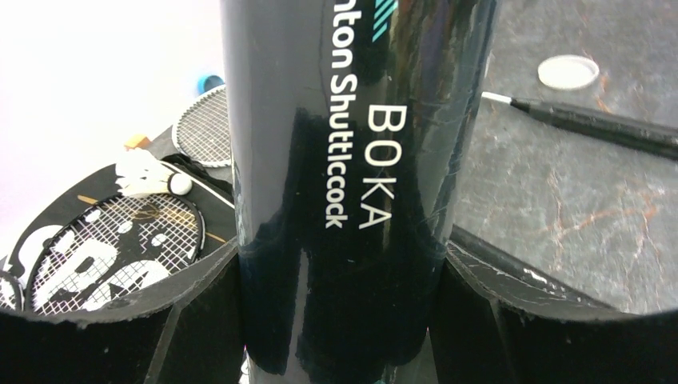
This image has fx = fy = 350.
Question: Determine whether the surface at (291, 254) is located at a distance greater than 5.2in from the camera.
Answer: Nope.

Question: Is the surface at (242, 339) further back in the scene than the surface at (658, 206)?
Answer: Nope.

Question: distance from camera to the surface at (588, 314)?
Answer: 2.5in.

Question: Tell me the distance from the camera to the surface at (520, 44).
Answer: 20.0in.

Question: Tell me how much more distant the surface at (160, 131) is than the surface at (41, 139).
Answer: 4.3in.

